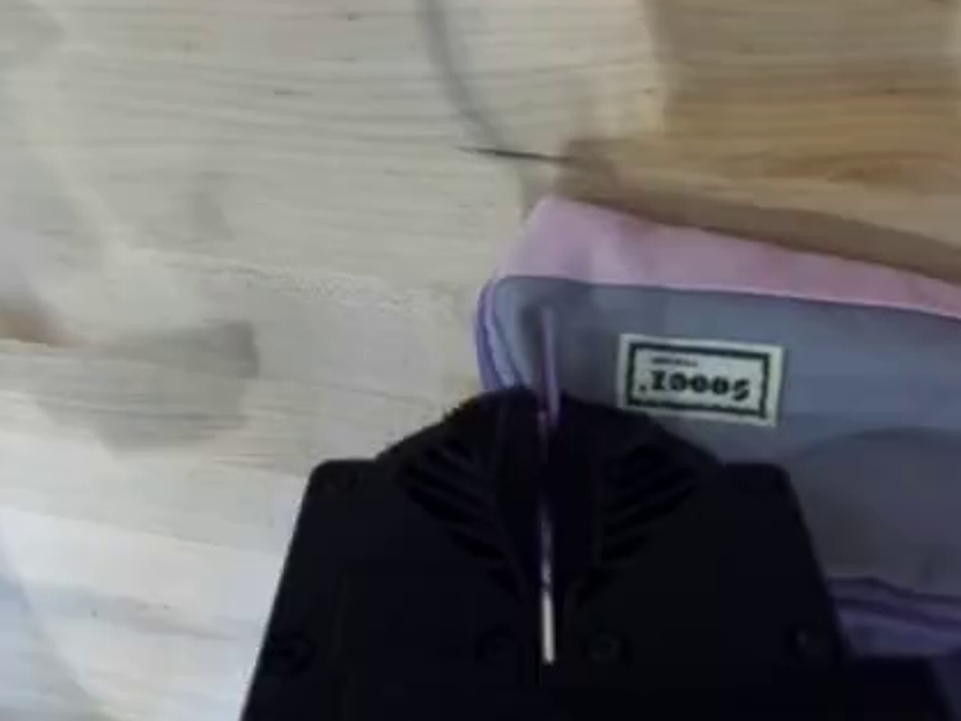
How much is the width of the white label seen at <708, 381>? Best guess: 1.9 cm.
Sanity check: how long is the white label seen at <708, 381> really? Around 4.1 cm long.
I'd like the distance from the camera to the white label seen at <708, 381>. The depth is 21.4 cm.
